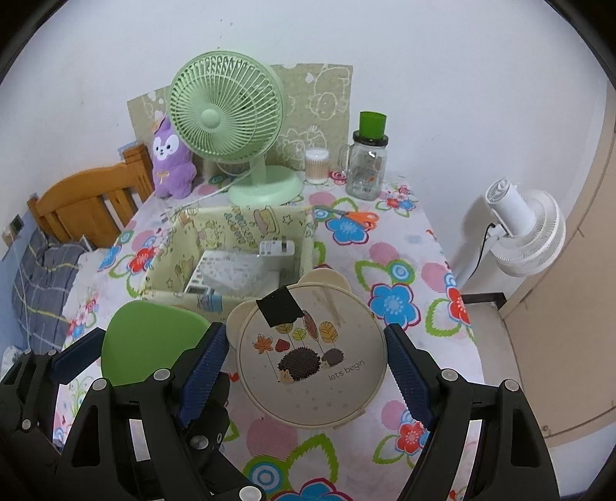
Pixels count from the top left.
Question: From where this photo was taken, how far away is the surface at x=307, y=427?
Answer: approximately 9.2cm

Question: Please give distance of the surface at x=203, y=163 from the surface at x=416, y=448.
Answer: approximately 76.2cm

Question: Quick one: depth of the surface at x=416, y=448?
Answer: approximately 19.2cm

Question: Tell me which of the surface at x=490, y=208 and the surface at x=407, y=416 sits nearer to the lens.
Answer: the surface at x=407, y=416

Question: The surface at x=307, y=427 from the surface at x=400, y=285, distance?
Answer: approximately 30.0cm

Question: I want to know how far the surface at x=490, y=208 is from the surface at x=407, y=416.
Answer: approximately 58.4cm

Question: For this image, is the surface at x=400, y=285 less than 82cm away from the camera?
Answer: yes

